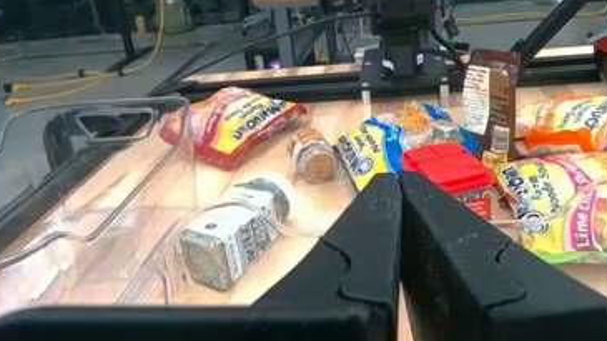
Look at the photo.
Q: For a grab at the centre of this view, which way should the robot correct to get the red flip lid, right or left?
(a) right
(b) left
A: a
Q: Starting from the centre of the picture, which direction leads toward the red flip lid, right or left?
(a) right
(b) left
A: a
